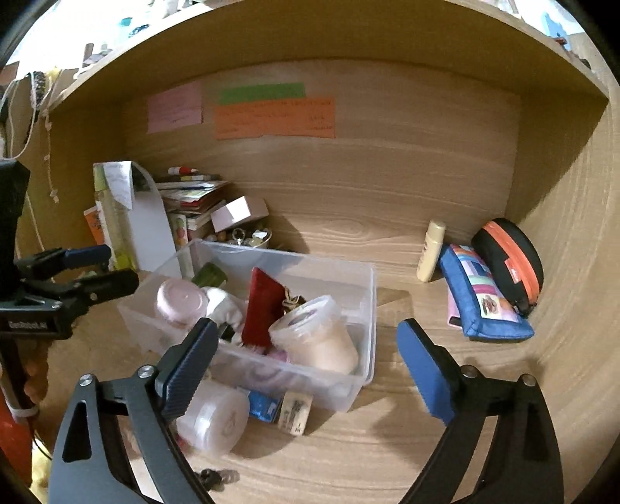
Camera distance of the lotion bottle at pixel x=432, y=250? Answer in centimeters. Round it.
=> Seen from the camera, the lotion bottle at pixel x=432, y=250 lies at a depth of 33 centimeters.
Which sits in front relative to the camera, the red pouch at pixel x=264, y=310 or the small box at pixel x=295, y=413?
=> Depth-wise, of the red pouch at pixel x=264, y=310 and the small box at pixel x=295, y=413, the nearer is the small box.
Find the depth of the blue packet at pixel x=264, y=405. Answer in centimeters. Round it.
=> From the lens, the blue packet at pixel x=264, y=405 is about 19 centimeters away.
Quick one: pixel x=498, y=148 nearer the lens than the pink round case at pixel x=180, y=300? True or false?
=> False.
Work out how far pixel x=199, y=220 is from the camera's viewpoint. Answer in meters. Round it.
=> In camera coordinates, pixel x=199, y=220 has a depth of 0.35 meters.
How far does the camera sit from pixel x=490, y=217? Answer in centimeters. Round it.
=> The camera is separated from pixel x=490, y=217 by 33 centimeters.
